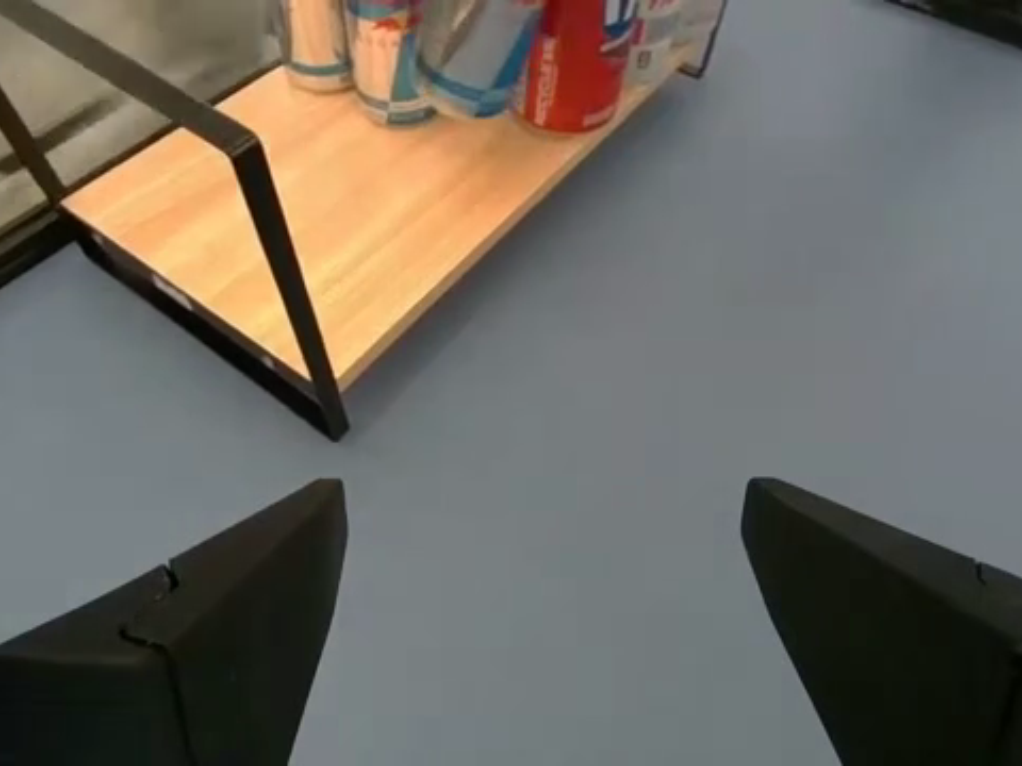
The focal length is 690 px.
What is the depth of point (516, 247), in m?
0.409
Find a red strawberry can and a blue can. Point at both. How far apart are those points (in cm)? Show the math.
Red strawberry can: at (567, 98), depth: about 38.0 cm
Blue can: at (477, 32), depth: about 33.3 cm
Gap across the image: about 5.1 cm
Depth gap = 38.0 - 33.3 = 4.7 cm
Straight-line distance = sqrt(gap across the image^2 + depth gap^2) = sqrt(5.1^2 + 4.7^2) = 6.9 cm
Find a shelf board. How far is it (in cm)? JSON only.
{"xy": [405, 198], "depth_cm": 36.4}
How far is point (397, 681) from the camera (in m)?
0.279
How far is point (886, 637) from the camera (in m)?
0.074
